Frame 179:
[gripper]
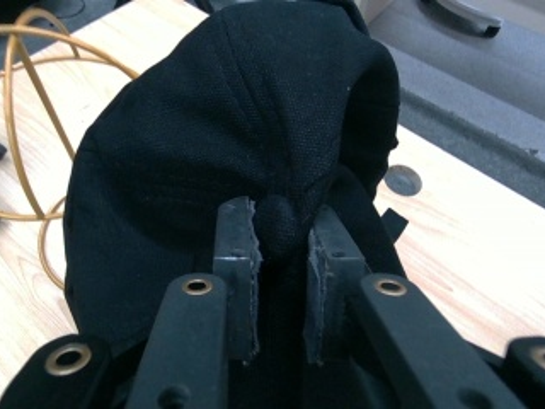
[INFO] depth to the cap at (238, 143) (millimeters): 102
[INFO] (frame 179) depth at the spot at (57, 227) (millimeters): 409
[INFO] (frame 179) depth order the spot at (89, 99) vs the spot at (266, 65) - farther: spot at (89, 99)
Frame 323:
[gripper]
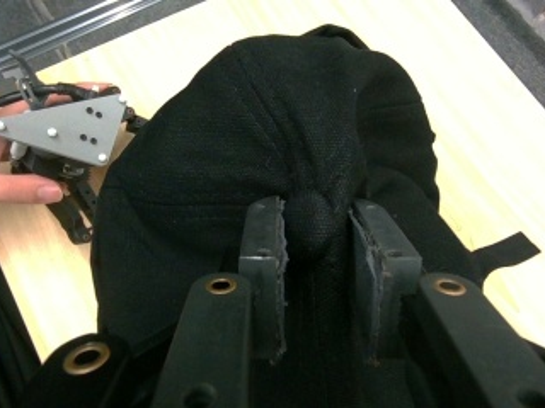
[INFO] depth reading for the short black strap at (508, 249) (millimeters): 383
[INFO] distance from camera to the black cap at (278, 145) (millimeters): 105
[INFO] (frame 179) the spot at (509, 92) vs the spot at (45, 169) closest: spot at (45, 169)
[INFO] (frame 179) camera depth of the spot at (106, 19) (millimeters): 610
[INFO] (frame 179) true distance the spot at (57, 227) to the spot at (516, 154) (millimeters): 1498
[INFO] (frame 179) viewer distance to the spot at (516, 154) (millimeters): 1387
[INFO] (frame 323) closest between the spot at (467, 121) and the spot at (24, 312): spot at (24, 312)
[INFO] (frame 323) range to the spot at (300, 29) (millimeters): 453
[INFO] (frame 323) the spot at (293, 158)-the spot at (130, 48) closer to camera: spot at (293, 158)
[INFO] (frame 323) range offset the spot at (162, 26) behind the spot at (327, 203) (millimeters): 353
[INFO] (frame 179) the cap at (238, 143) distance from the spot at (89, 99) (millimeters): 503
